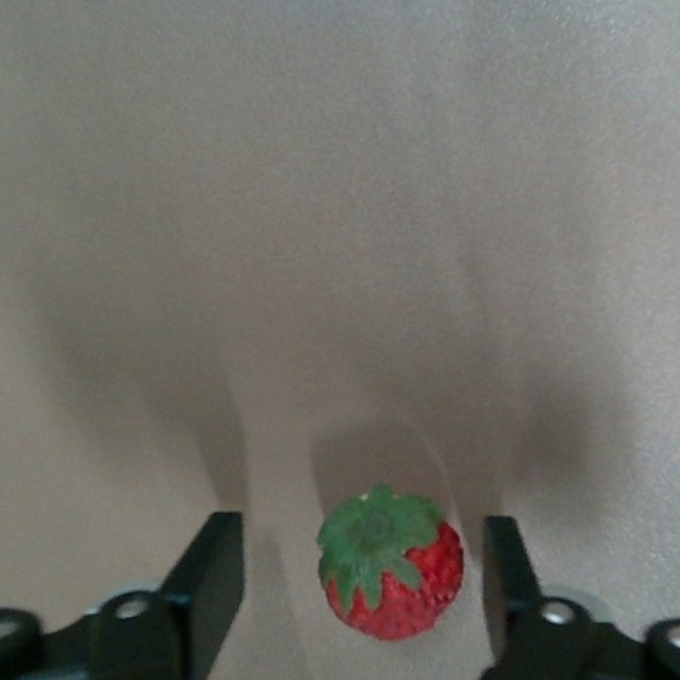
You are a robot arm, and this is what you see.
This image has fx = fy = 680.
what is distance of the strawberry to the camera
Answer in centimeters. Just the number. 13.7
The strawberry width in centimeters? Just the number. 2.9
